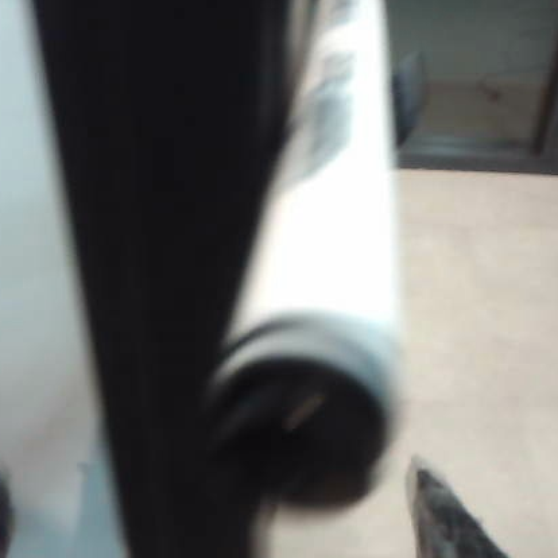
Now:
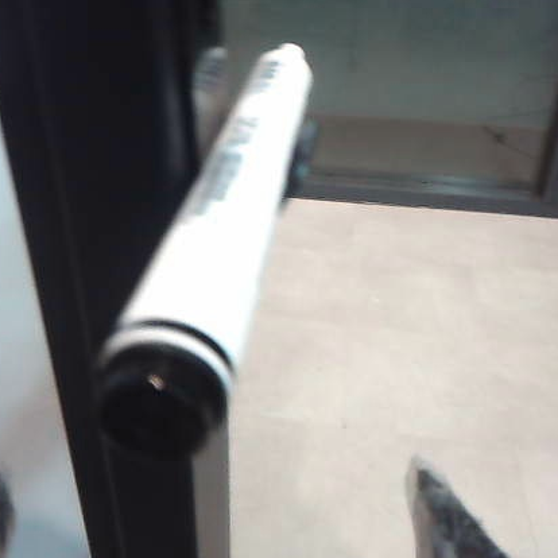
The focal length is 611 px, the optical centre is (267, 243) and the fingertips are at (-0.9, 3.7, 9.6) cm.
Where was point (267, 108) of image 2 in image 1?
[358, 40]
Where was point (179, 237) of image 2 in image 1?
[291, 208]
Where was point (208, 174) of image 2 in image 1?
[307, 125]
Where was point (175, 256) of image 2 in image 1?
[290, 232]
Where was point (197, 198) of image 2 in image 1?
[300, 156]
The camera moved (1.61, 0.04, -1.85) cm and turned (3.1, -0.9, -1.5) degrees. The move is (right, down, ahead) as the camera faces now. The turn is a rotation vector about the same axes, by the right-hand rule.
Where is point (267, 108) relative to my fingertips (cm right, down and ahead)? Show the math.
Same point in image 1: (358, 40)
Lens distortion: small
With the camera's turn undone = (358, 40) rotated by (-3.1, 0.9, 1.5) degrees = (371, 78)
Disparity in x = 371 - 267 = 104 px
Pixels from centre = 371 - 267 = 104 px
Depth = (focal length * move right - pixels from centre * move ahead) / disparity = (611 * 1.61 - 104 * (-1.85)) / 104 = (983.71 - (-192.4)) / 104 = 1176.11 / 104 = 11.3 cm
Right of the camera = (x - centre x) * depth / focal length = (267 - 267) * 11.3 / 611 = 0.0 cm
Down from the camera = (y - centre y) * depth / focal length = (108 - 243) * 11.3 / 611 = -2.5 cm
From the fingertips = (right, down, depth) - fingertips = (0.0, -2.5, 11.3) - (-0.9, 3.7, 9.6) = (0.9, -6.2, 1.7) cm
Is that point where the fingertips would close? no
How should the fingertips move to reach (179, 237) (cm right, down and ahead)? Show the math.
Same point in image 1: (291, 208)
Lens distortion: small
With the camera's turn undone = (291, 208) rotated by (-3.1, 0.9, 1.5) degrees = (301, 242)
Disparity in x = 301 - 179 = 122 px
Pixels from centre = 301 - 267 = 34 px
Depth = (focal length * move right - pixels from centre * move ahead) / disparity = (611 * 1.61 - 34 * (-1.85)) / 122 = (983.71 - (-62.9)) / 122 = 1046.61 / 122 = 8.6 cm
Right of the camera = (x - centre x) * depth / focal length = (179 - 267) * 8.6 / 611 = -1.2 cm
Down from the camera = (y - centre y) * depth / focal length = (237 - 243) * 8.6 / 611 = -0.1 cm
From the fingertips = (right, down, depth) - fingertips = (-1.2, -0.1, 8.6) - (-0.9, 3.7, 9.6) = (-0.3, -3.8, -1.0) cm
Is that point where the fingertips would close? no
